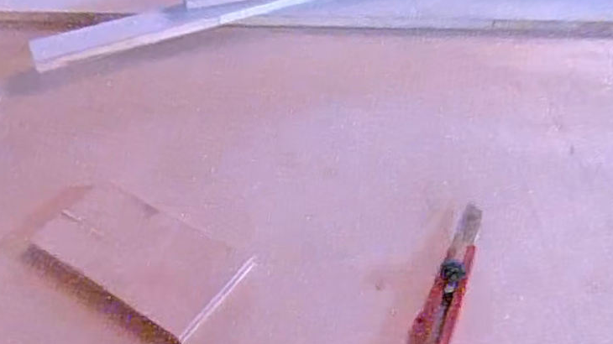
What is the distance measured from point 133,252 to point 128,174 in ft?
0.41

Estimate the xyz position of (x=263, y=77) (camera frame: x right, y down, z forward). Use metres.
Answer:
(-0.058, -0.126, 0.781)

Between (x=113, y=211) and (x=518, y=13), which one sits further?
(x=518, y=13)

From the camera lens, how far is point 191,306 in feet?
1.67

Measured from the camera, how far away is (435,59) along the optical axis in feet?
2.44

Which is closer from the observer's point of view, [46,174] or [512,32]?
[46,174]

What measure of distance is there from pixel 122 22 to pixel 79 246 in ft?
1.26

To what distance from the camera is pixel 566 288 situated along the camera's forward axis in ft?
1.73

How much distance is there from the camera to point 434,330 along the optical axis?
1.606 feet

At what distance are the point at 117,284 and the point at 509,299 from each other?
1.123 feet

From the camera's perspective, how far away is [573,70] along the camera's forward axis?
28.49 inches

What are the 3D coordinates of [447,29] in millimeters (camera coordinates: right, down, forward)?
(187, -190, 793)

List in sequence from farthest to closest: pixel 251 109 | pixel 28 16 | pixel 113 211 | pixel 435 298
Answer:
pixel 28 16 → pixel 251 109 → pixel 113 211 → pixel 435 298

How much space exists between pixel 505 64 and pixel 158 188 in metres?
0.43

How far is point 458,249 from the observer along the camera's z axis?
1.775 feet

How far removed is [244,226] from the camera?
0.58 meters

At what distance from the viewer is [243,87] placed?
77.3 centimetres

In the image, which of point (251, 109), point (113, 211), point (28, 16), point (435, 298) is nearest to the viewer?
point (435, 298)

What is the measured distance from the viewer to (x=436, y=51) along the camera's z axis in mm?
757

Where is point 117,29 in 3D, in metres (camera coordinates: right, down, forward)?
(-0.263, -0.197, 0.806)

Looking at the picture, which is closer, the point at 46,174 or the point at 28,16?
the point at 46,174

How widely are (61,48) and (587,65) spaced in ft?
2.23

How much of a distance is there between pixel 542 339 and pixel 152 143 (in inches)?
18.53
